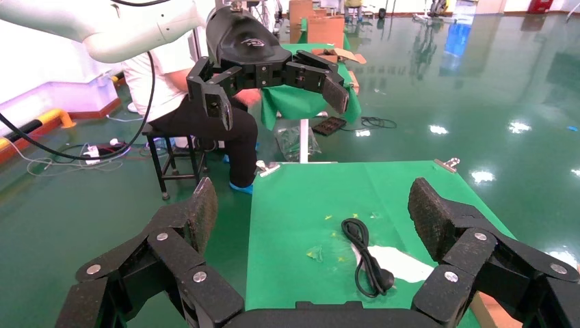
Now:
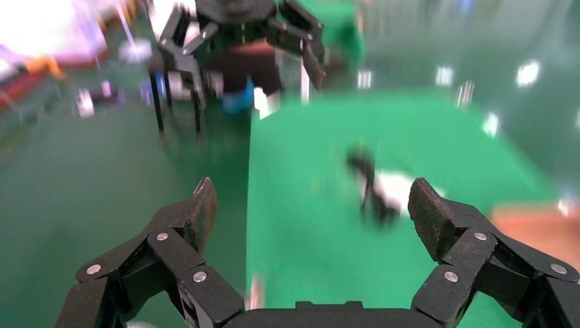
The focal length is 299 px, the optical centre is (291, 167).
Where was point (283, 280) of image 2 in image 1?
out of view
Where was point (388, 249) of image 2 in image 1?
hidden
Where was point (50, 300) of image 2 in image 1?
out of view
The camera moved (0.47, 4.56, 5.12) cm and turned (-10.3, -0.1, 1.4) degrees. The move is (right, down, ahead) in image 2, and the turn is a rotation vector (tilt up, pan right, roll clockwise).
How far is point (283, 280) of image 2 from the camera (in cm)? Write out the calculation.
Match in image 1: out of view, so can't triangulate
Depth by eye ≈ 45.5 cm
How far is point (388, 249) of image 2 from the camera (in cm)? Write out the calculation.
Match in image 1: hidden, so can't triangulate
Depth by eye ≈ 48.8 cm
